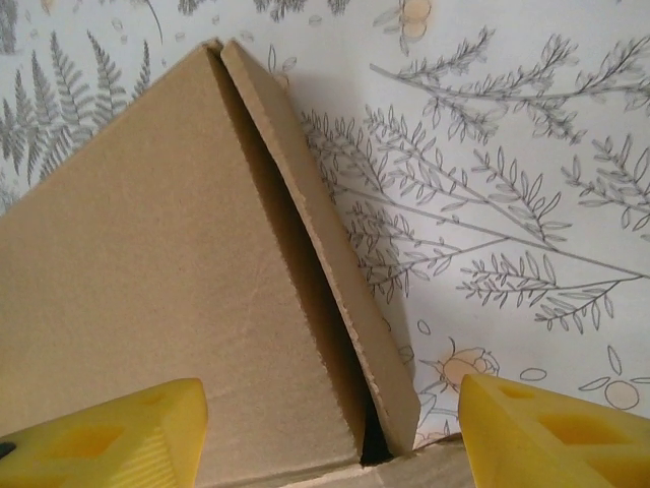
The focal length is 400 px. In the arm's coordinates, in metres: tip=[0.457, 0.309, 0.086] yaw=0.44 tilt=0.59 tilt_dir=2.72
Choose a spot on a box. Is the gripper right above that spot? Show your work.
Box: at (184, 249)
Where the gripper would land: (372, 358)
Offset right in the picture ~ -0.065 m
Offset up in the picture ~ 0.034 m
Picture right, in the arm's axes = (cos(yaw), sin(yaw)) = (cos(0.44), sin(0.44)) = (0.905, 0.426)
Picture up, in the arm's axes = (-sin(yaw), cos(yaw)) = (-0.426, 0.905)
Move = offset right * picture right + offset up * picture up = -0.065 * (0.905, 0.426) + 0.034 * (-0.426, 0.905) = (-0.073, 0.003) m
Goal = tip + move = (0.457, 0.309) + (-0.073, 0.003) = (0.384, 0.312) m
Distance to move = sqrt((-0.073)**2 + 0.003**2) = 0.073 m
Lined up (within 0.02 m)? 0.073 >= 0.02, so no
